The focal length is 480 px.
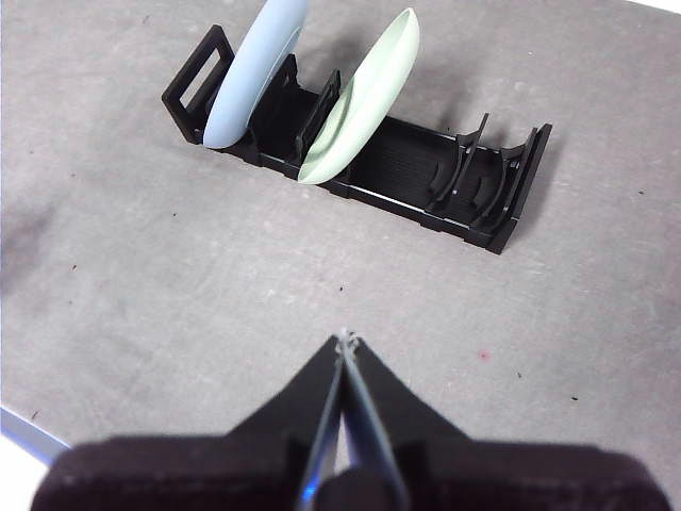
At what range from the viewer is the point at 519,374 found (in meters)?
0.471

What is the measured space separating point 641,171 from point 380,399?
570 mm

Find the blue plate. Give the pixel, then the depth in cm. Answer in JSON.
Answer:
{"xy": [250, 75], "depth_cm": 43.4}

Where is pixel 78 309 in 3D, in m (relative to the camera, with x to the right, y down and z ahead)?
(-0.293, 0.060, 0.522)

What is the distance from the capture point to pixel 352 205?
553mm

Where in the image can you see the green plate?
(362, 101)

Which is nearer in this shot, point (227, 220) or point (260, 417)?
point (260, 417)

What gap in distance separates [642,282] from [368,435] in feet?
1.647

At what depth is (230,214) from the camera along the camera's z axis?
1.830 ft

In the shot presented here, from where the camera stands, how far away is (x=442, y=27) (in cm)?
65.0

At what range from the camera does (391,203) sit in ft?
1.748

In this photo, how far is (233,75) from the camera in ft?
1.410

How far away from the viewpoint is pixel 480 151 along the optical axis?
54.9 centimetres

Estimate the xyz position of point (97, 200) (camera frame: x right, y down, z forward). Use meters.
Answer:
(-0.300, -0.064, 0.575)

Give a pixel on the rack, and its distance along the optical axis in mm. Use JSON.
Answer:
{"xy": [426, 160], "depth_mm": 561}

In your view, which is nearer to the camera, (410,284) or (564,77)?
(410,284)

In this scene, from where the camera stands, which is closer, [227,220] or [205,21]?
[227,220]

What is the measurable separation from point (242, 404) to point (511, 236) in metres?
0.333

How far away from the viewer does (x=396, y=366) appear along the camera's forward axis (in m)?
0.480

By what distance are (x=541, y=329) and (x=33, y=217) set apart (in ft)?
1.922
